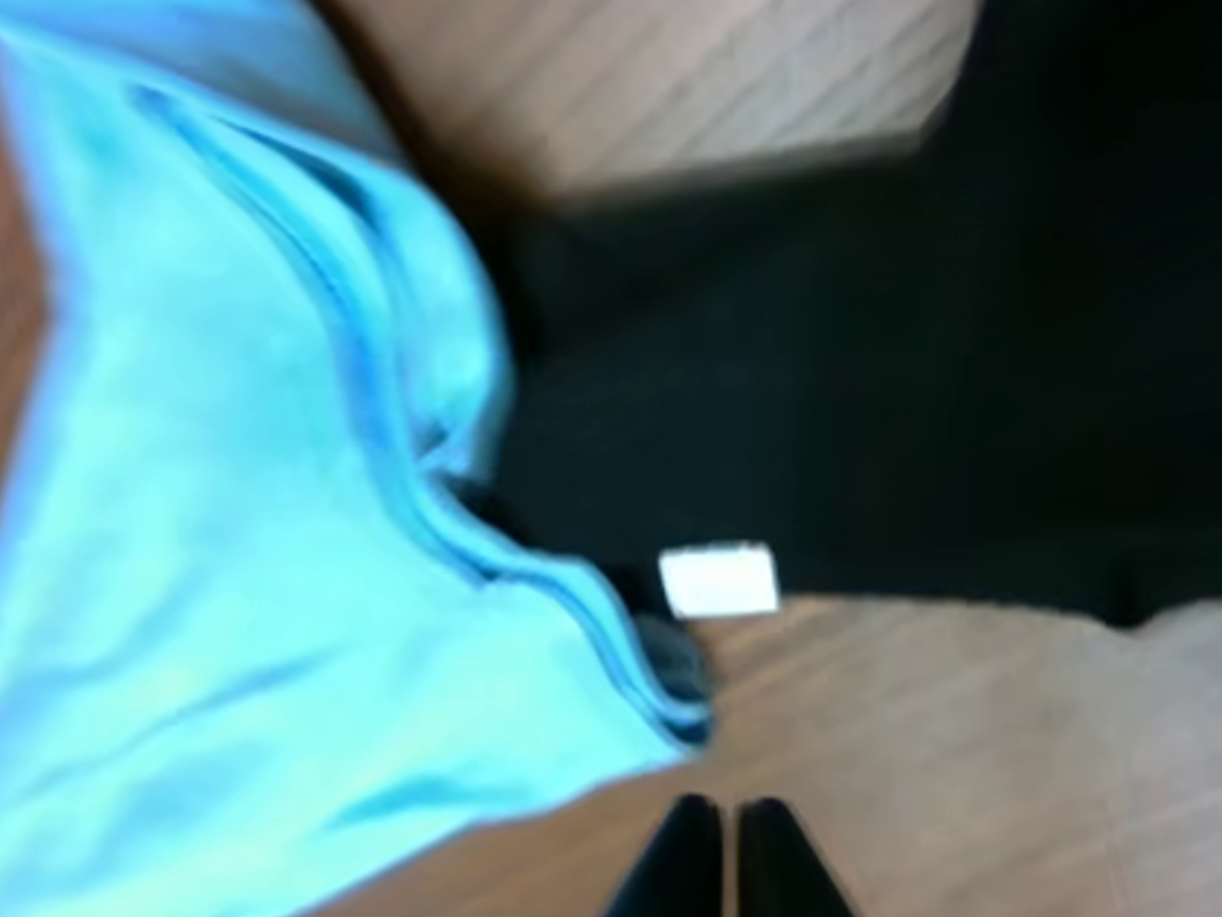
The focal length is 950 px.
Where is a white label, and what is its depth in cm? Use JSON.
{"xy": [718, 576], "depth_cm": 24.1}
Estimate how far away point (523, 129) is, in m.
0.205
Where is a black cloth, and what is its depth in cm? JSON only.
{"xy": [1098, 361], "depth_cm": 19.5}
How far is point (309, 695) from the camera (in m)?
0.288
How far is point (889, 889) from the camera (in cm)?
27.7
